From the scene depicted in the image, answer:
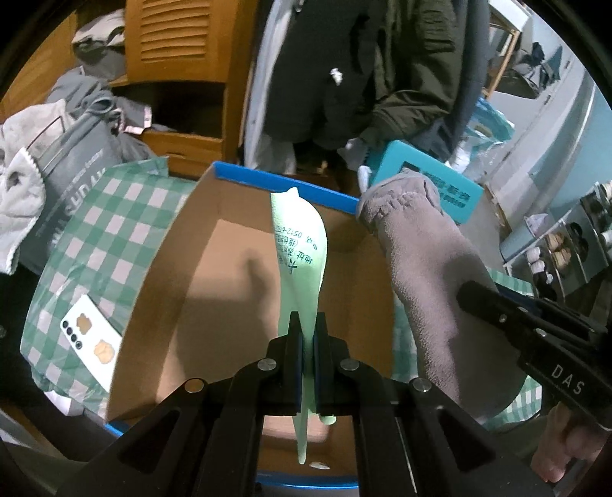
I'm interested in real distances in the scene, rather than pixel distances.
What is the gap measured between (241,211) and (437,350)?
0.30 meters

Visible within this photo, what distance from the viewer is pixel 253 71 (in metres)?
0.47

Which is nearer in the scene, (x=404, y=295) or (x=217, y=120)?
(x=404, y=295)

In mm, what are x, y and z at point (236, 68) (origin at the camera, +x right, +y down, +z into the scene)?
(-188, -523, 471)

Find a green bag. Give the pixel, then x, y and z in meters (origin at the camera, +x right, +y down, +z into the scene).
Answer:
(302,260), at (-0.001, 0.001, 0.112)

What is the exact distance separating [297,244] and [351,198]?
17.9 centimetres

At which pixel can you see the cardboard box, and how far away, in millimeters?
(160,298), 206 millimeters

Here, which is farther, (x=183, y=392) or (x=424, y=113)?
(x=424, y=113)

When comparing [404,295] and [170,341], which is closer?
[404,295]

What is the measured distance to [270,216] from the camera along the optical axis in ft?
1.06

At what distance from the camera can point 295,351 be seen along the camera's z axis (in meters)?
0.09

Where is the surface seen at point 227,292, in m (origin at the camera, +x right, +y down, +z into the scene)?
(-0.102, 0.046, 0.295)

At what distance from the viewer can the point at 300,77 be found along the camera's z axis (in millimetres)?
404

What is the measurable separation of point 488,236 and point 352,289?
145.6 cm

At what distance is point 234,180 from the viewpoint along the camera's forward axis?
0.906 ft

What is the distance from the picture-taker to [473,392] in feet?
0.33

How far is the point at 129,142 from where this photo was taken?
57.9 centimetres

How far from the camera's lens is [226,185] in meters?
0.29

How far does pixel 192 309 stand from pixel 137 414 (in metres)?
0.15
